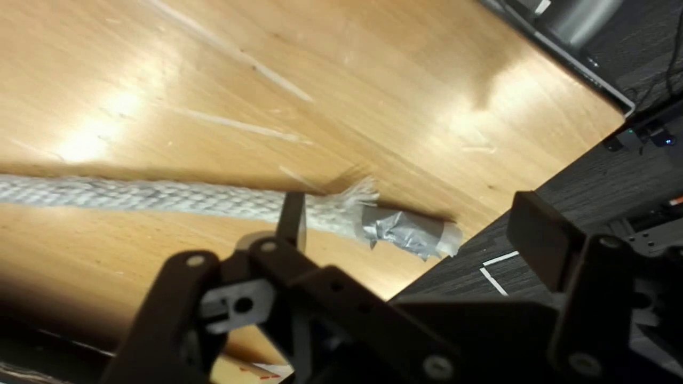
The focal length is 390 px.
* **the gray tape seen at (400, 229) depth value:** 8.4 inches
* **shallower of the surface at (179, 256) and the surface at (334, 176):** The surface at (179, 256)
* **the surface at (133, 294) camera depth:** 11.7 inches
